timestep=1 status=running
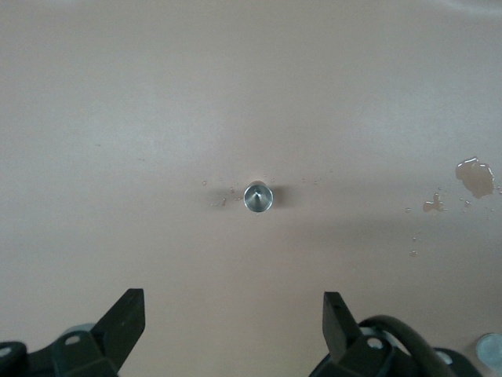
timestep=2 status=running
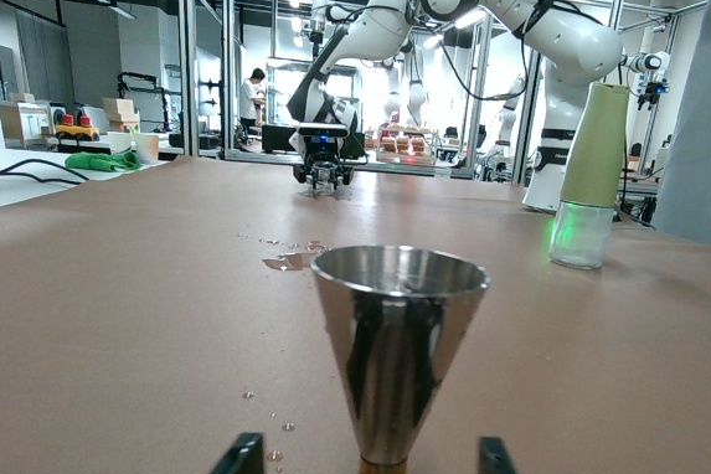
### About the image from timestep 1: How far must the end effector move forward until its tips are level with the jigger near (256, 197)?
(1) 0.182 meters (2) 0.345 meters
2

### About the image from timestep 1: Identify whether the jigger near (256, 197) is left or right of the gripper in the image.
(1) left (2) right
2

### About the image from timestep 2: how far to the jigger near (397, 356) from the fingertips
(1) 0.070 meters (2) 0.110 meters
1

